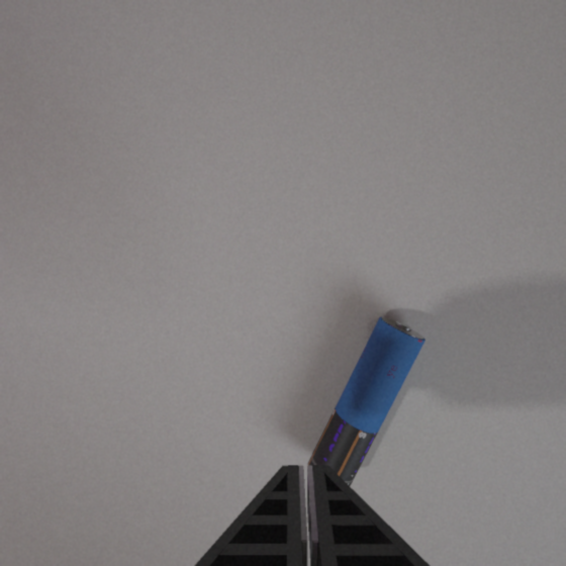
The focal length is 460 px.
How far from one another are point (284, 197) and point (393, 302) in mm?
58

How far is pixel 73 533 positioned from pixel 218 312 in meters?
0.114

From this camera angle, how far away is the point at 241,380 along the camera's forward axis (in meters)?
0.180

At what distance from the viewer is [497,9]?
0.157 metres

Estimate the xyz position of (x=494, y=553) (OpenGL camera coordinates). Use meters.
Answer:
(0.092, -0.117, -0.198)

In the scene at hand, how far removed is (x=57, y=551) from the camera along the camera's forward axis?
7.58 inches

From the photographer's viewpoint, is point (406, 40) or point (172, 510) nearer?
point (406, 40)

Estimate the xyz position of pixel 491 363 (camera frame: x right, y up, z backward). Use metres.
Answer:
(0.083, -0.032, -0.181)

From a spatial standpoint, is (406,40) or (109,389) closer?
(406,40)

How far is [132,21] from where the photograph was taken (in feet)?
0.509

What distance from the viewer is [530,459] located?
19.0 centimetres

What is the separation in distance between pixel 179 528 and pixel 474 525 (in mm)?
125

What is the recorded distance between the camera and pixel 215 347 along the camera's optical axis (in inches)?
6.98

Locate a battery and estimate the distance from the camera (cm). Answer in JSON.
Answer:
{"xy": [367, 397], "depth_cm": 16.4}

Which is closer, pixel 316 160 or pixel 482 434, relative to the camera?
pixel 316 160

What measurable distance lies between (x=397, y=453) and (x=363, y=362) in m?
0.049

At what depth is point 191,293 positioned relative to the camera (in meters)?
0.173

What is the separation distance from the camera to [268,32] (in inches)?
6.18
